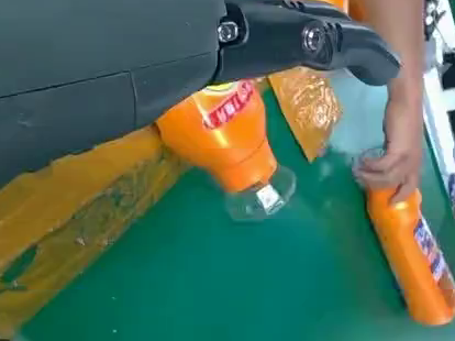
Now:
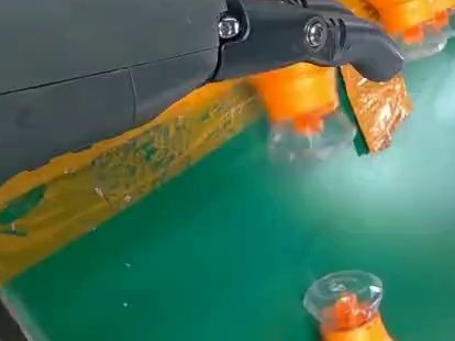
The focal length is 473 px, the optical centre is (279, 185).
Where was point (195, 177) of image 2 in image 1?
[159, 212]
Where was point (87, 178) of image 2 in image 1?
[69, 232]
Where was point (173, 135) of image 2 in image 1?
[136, 182]
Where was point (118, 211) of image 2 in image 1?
[98, 254]
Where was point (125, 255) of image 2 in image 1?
[110, 290]
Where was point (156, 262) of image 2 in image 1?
[136, 290]
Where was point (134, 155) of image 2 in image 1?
[106, 204]
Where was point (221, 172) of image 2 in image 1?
[181, 203]
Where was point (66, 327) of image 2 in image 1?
out of view
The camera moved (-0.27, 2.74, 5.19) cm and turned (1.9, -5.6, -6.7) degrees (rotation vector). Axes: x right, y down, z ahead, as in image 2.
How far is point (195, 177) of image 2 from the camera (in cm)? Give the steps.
In image 1: (159, 212)
Lens distortion: small
Corrected for the turn = (159, 212) rotated by (-1.9, 5.6, 6.7) degrees = (204, 216)
Parallax in y = 216 − 177 = 39 px
Pixels from centre = 216 − 185 = 31 px
Depth = (focal length × move down − pixels from centre × move ahead) / parallax = (473 × 2.74 − 31 × 5.19) / 39 = (1296.02 − 160.89) / 39 = 1135.13 / 39 = 29.1 cm
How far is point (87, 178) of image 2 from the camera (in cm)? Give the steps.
In image 1: (69, 232)
Lens distortion: small
Corrected for the turn = (69, 232) rotated by (-1.9, 5.6, 6.7) degrees = (117, 224)
Parallax in y = 224 − 178 = 46 px
Pixels from centre = 224 − 185 = 39 px
Depth = (focal length × move down − pixels from centre × move ahead) / parallax = (473 × 2.74 − 39 × 5.19) / 46 = (1296.02 − 202.41) / 46 = 1093.61 / 46 = 23.8 cm
